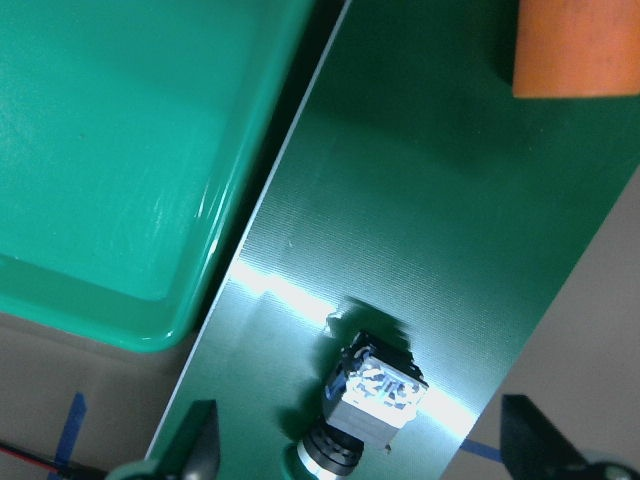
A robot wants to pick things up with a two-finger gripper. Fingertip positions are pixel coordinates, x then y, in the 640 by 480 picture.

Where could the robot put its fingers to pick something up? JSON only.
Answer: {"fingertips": [[342, 433], [366, 321]]}

